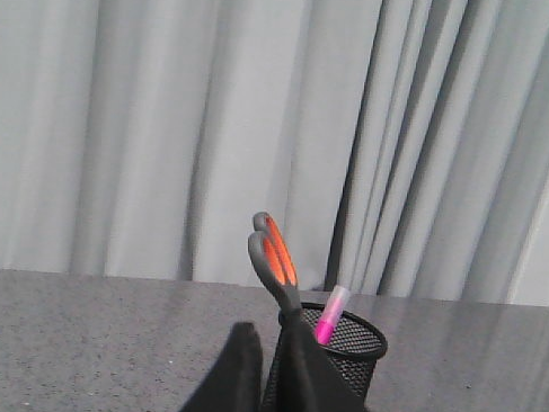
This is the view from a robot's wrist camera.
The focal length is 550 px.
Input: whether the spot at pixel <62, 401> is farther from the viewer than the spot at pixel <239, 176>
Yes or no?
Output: No.
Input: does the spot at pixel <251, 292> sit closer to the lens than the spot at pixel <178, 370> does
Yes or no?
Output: No.
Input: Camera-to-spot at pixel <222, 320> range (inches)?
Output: 25.2
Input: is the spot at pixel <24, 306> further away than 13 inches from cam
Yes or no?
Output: Yes.
